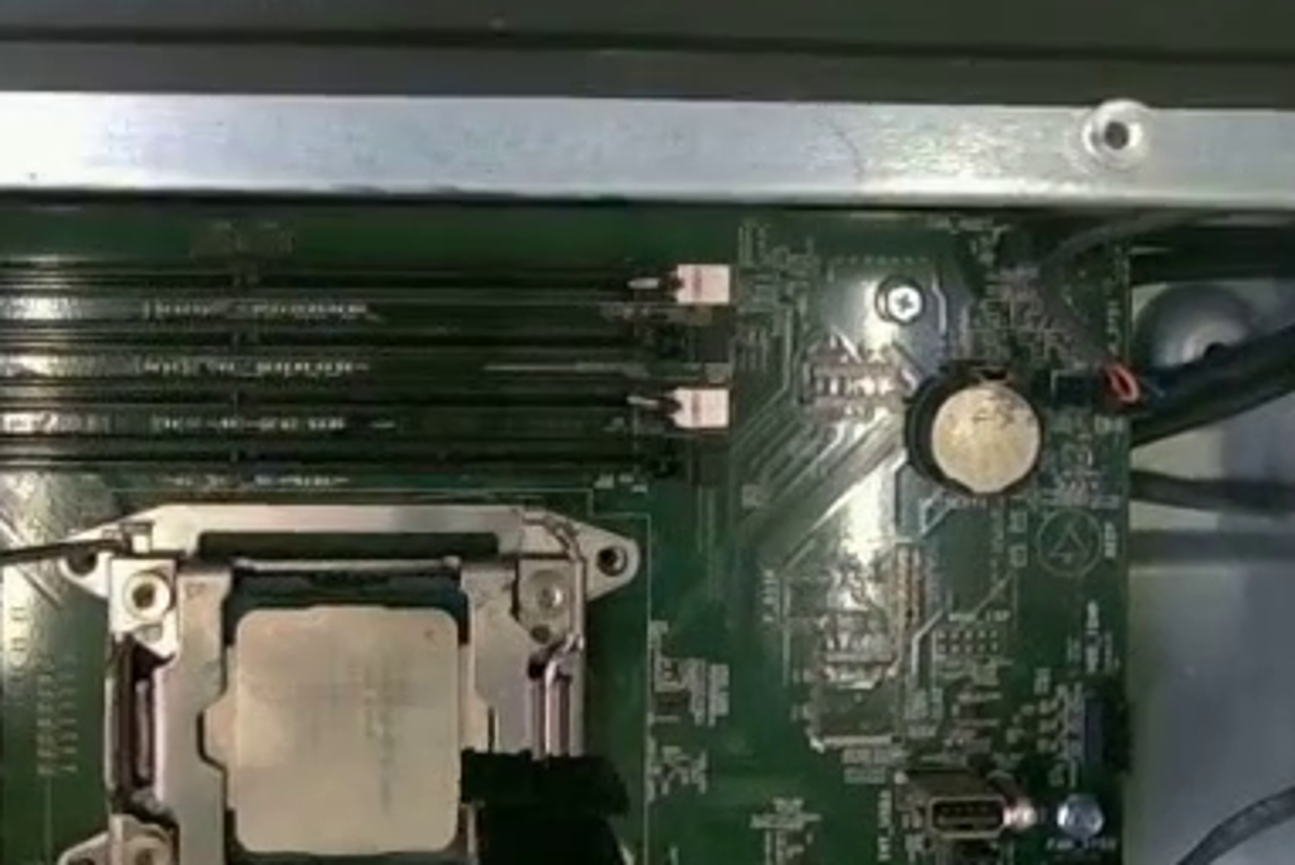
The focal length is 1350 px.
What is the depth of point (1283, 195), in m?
0.096
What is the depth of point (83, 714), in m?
0.242
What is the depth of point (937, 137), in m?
0.094
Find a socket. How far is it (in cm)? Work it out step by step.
Pixel: (354, 720)
Opposite edges: (110, 706), (581, 718)
Size in the image = sqrt((581 - 110)^2 + (718 - 706)^2) = 471 px
True size ≈ 8.4 cm
Distance from the camera = focal length * true size / size in the image = 1350 * 8.4 / 471 = 24.1 cm
